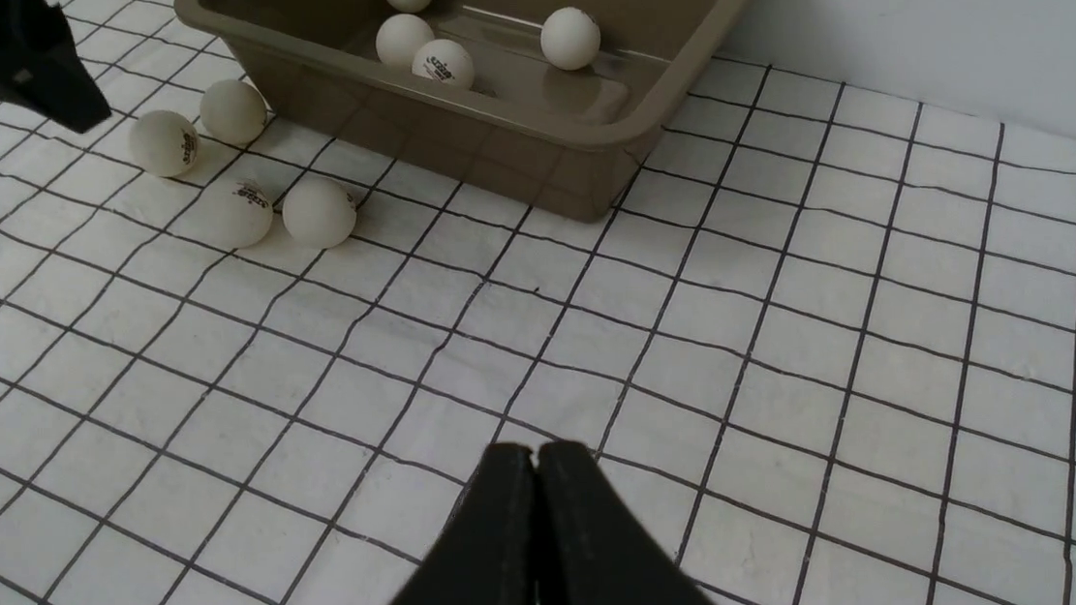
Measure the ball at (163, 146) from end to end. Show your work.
Physical size ≈ 4.1 cm
Endpoints: (163, 110), (163, 176)
Size in the image = 176 - 110 = 66 px
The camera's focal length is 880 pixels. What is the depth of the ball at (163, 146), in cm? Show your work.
Distance from the camera = focal length * physical size / size in the image = 880 * 4.1 / 66 = 54.7 cm
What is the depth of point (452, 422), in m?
0.430
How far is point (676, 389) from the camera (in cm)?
43.4
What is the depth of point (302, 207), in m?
0.493
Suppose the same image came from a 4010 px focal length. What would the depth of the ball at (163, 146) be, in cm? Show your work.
Distance from the camera = focal length * physical size / size in the image = 4010 * 4.1 / 66 = 249.1 cm
